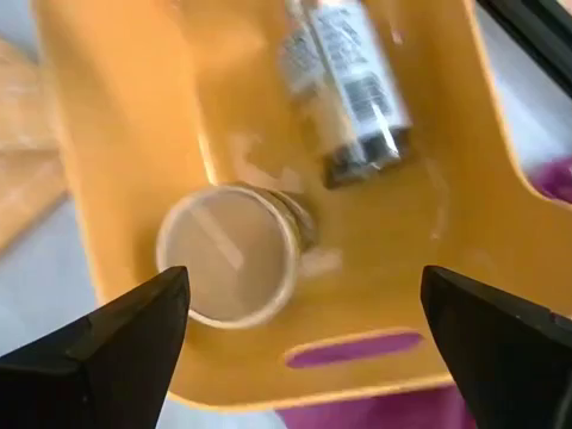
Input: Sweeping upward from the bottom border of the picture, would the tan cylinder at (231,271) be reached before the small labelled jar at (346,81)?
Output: yes
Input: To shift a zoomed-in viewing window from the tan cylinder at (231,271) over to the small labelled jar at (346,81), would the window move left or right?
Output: right
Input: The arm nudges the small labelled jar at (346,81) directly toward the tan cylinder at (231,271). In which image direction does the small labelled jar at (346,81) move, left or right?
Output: left
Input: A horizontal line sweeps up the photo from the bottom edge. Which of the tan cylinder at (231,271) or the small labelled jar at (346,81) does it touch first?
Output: the tan cylinder
